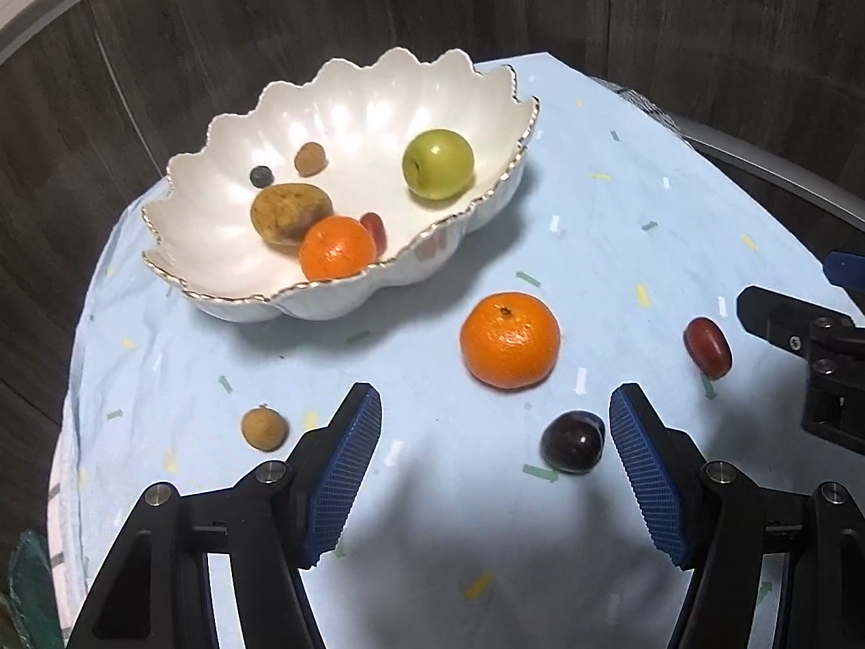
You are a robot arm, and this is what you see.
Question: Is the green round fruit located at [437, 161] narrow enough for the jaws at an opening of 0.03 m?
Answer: no

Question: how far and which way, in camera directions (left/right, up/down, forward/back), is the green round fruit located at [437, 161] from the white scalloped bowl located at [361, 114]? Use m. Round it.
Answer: right 0.08 m / down 0.07 m / back 0.09 m

